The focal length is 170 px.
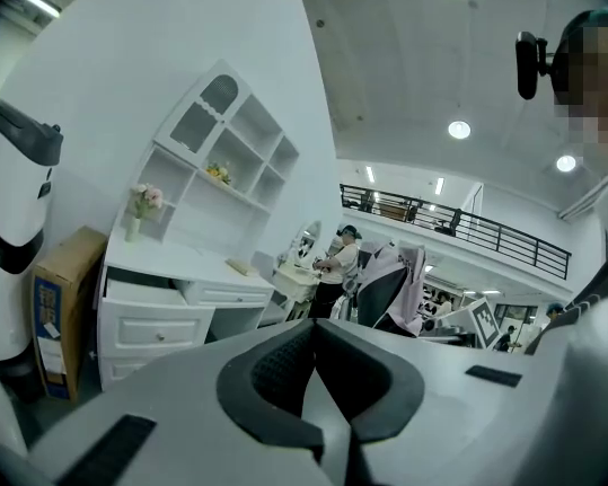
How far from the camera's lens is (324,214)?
8.910ft

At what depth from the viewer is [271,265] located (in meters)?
2.065

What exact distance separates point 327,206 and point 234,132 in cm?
194.5

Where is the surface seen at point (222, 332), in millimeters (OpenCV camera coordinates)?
(-786, 858, 1465)

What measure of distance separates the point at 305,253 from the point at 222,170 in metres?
1.758

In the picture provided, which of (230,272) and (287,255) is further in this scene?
(287,255)

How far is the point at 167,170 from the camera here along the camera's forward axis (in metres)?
0.947

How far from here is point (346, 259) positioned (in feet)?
6.670

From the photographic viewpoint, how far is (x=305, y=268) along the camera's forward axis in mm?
2519

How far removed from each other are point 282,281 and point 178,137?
1.785m

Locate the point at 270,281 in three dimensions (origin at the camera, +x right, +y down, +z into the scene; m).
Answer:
(-0.427, 0.484, 2.107)

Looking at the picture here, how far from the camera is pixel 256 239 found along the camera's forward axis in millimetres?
1550

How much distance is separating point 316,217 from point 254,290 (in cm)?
169.0

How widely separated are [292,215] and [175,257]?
1.467 metres

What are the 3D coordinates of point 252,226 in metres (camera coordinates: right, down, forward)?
(-0.505, -0.163, 1.618)

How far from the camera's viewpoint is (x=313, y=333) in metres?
0.100

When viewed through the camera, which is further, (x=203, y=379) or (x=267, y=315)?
(x=267, y=315)

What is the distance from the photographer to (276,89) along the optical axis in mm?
1302

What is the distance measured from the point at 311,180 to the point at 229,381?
2.351 metres

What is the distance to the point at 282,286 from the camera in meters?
2.085

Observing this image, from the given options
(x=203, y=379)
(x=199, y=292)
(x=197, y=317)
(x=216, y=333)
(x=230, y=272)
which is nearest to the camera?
(x=203, y=379)

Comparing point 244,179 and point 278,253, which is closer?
point 244,179

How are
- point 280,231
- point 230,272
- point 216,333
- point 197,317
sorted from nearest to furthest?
1. point 197,317
2. point 230,272
3. point 216,333
4. point 280,231
